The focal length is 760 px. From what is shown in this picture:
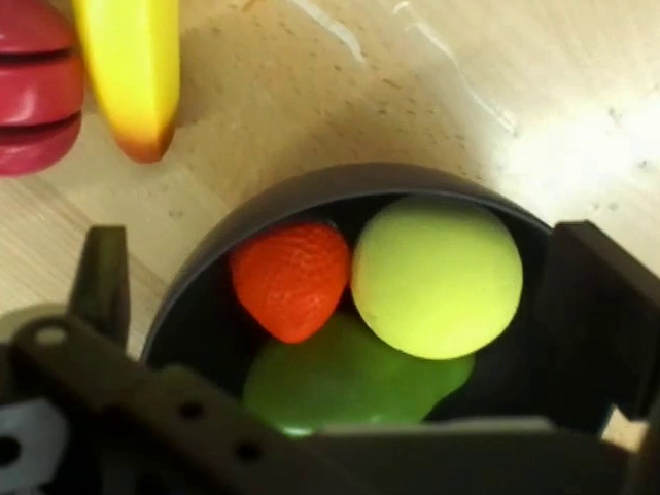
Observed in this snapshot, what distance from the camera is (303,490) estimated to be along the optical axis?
0.248ft

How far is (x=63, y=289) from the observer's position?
30.1 cm

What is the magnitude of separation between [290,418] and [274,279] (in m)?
0.05

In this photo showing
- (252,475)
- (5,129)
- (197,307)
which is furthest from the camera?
(197,307)

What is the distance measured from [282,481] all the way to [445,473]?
0.87 inches

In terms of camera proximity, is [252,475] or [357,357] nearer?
[252,475]

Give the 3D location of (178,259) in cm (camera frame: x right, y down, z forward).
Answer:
(-6.2, 0.5, 30.3)

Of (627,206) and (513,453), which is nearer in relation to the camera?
(513,453)

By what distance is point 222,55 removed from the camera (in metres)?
0.27

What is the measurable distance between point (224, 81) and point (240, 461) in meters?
0.21

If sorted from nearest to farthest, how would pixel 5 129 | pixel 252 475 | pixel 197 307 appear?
pixel 252 475
pixel 5 129
pixel 197 307

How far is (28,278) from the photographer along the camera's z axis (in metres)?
0.30

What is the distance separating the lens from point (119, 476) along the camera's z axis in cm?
9.0

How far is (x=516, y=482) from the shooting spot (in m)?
0.09

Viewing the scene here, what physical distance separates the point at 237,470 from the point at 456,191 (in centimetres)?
17.6

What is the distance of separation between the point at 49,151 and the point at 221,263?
0.08m

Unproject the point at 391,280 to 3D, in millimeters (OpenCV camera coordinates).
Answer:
(20, 11, 261)

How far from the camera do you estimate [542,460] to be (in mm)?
94

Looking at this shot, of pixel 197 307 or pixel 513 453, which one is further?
pixel 197 307

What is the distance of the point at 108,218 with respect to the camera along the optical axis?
0.953 feet

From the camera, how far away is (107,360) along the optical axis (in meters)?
0.10

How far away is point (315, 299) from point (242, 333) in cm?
4.8

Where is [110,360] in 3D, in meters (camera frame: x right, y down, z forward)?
(-0.030, 0.015, 0.100)
